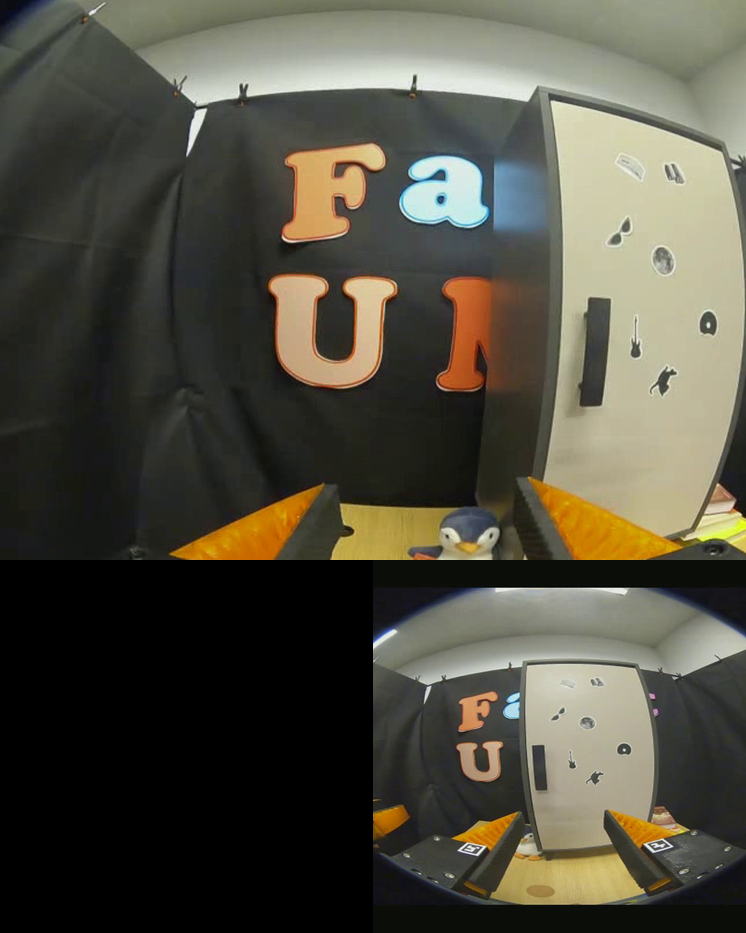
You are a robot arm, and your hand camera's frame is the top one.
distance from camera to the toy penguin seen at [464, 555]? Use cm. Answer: 43.1
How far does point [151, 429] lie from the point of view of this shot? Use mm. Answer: 714
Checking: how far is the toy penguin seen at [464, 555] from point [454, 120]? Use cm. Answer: 122.3
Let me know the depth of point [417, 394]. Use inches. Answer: 34.1
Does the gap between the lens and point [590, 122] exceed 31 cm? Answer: Yes
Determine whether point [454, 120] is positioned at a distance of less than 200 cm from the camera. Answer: Yes
